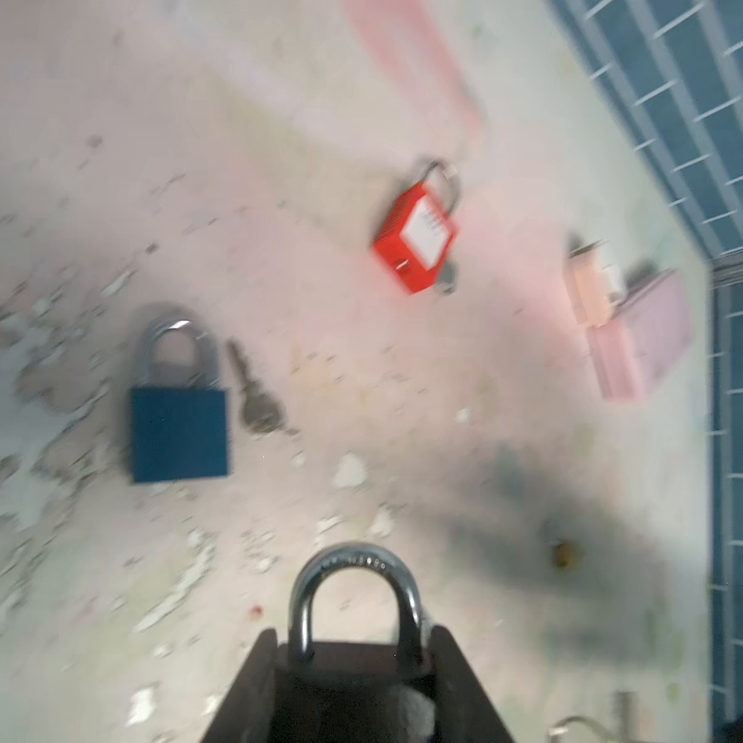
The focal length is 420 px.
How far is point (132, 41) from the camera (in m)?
0.17
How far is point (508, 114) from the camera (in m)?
0.35
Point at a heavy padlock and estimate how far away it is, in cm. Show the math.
Location: (178, 416)
Endpoints: (173, 313), (180, 479)
Apparent size = √((180 - 173)² + (479 - 313)²) = 166 px
Real size ≈ 6.5 cm
Depth = focal length · real size / apparent size = 420 · 6.5 / 166 = 16.4 cm
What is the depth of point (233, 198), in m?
0.20
